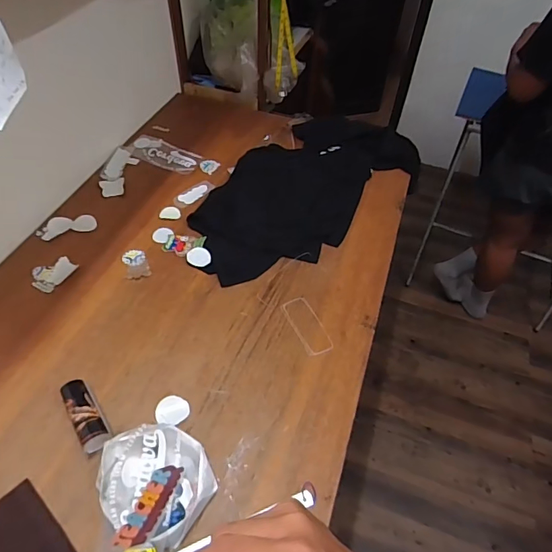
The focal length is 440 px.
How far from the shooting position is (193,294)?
1025 millimetres

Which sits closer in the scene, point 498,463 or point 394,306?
point 498,463

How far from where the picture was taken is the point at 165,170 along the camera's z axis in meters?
1.329

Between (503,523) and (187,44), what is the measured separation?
203.1cm

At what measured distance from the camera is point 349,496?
1436 millimetres

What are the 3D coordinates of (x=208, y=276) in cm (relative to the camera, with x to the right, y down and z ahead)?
(-16.5, 0.2, 106.3)

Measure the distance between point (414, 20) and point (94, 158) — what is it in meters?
1.875

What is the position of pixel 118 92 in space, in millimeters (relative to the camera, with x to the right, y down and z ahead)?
(-481, -562, 1333)

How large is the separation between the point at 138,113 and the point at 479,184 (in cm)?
128.2

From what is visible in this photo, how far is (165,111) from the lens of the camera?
1543 mm

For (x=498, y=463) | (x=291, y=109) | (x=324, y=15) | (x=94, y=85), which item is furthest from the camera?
(x=291, y=109)

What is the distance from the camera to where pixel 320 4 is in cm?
187.4

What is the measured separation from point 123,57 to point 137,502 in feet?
3.972

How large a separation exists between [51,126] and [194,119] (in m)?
0.534

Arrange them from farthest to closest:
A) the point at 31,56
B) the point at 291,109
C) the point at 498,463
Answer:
the point at 291,109 > the point at 498,463 > the point at 31,56

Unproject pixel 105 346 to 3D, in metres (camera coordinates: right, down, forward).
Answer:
(-0.364, 0.150, 0.933)

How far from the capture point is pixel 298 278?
1.074m

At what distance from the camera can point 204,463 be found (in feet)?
2.469

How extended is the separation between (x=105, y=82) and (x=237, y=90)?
1.517 ft

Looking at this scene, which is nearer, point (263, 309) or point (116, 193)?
point (263, 309)

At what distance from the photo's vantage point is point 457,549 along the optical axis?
1.401 metres

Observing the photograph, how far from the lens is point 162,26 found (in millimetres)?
1451

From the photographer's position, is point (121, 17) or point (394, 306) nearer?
point (121, 17)
